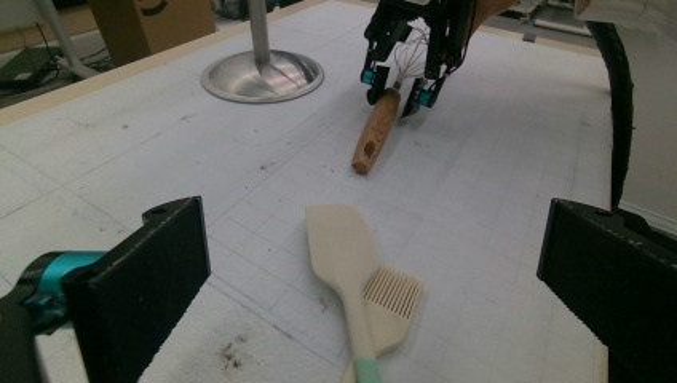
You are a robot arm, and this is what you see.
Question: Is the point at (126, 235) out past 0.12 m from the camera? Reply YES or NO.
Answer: YES

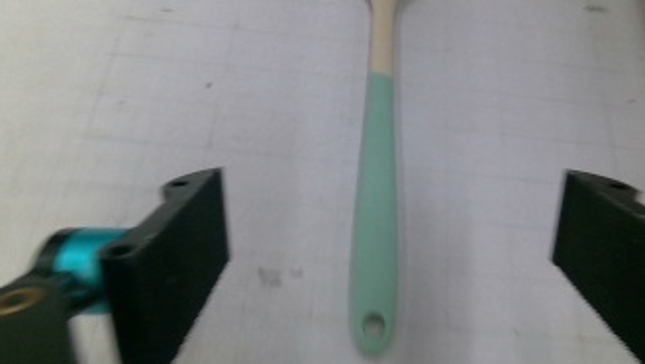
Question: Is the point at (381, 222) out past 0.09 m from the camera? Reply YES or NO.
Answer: YES

